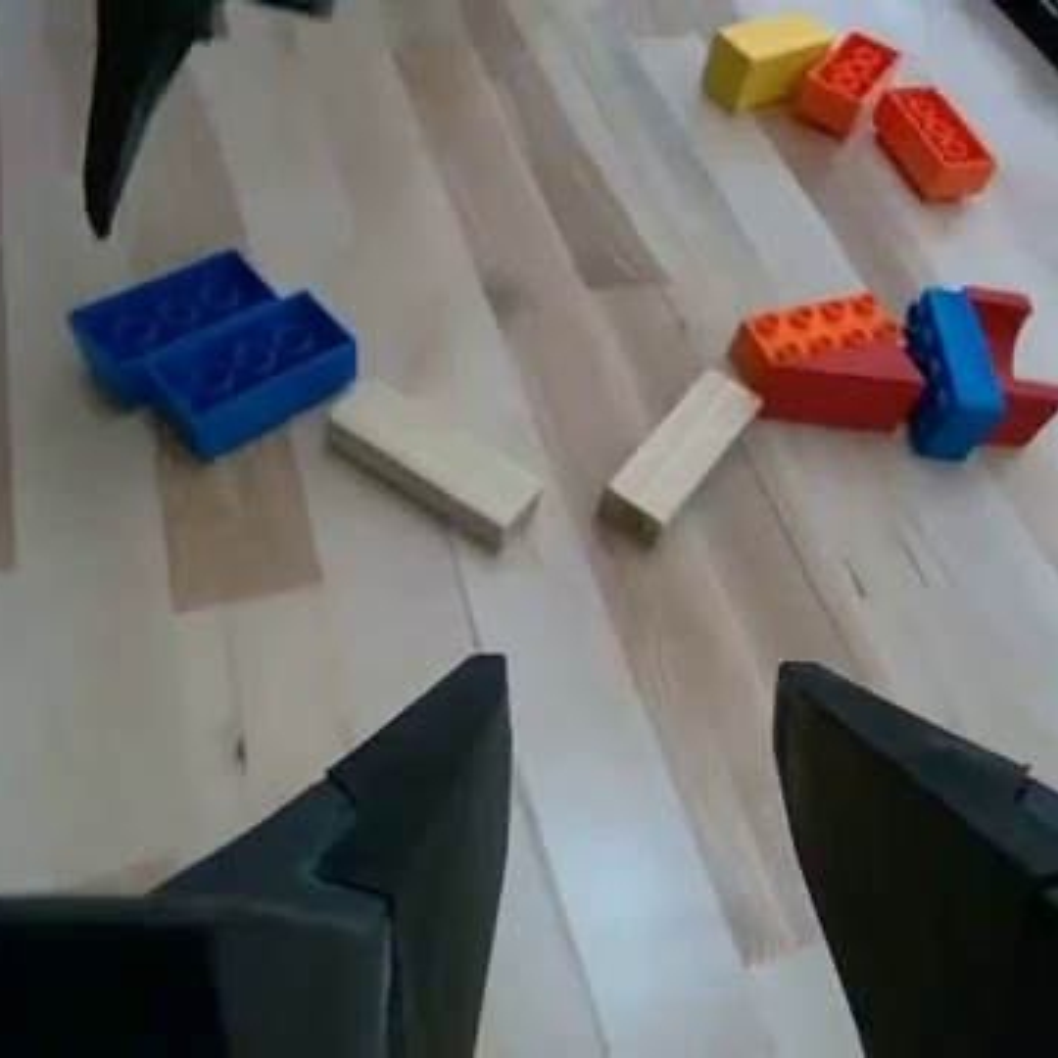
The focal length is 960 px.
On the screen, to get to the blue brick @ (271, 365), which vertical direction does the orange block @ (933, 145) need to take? Down.
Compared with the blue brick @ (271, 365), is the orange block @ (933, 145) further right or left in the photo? Right.
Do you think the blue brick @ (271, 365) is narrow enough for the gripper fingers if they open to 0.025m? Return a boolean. False
